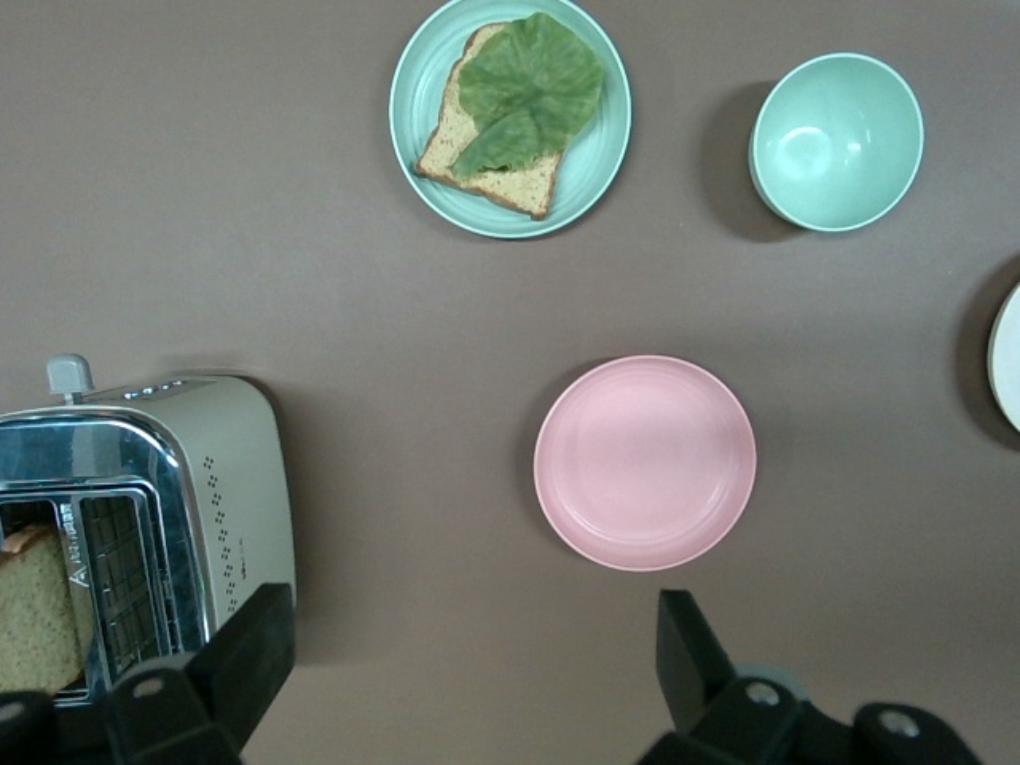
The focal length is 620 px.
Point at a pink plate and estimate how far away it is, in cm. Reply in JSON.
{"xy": [646, 458], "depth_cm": 57.1}
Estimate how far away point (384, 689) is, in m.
0.605
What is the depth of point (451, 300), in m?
0.550
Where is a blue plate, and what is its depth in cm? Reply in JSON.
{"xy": [596, 152], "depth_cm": 52.0}
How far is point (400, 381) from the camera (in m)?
0.561
